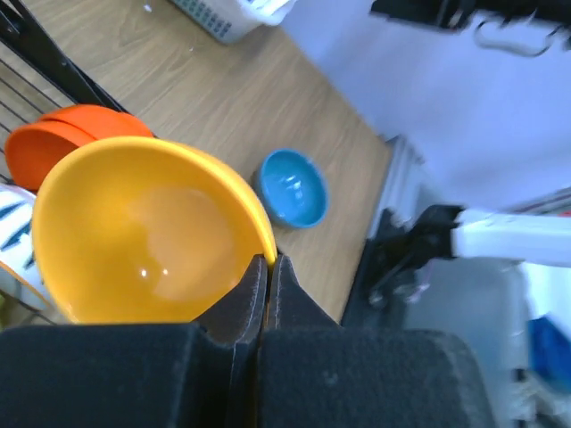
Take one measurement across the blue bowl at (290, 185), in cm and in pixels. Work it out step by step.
Physical size ≈ 11.6 cm
Edges: (273, 152), (311, 225)
Apparent size = √((311 - 273)² + (225 - 152)²) = 82 px
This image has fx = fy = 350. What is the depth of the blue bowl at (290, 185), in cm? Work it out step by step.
Depth = focal length × physical size / apparent size = 350 × 11.6 / 82 = 49.5 cm
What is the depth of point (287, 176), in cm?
52.3
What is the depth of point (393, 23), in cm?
63.6
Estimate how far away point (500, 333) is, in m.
0.807
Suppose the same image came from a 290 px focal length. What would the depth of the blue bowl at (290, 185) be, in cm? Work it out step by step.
Depth = focal length × physical size / apparent size = 290 × 11.6 / 82 = 41.0 cm
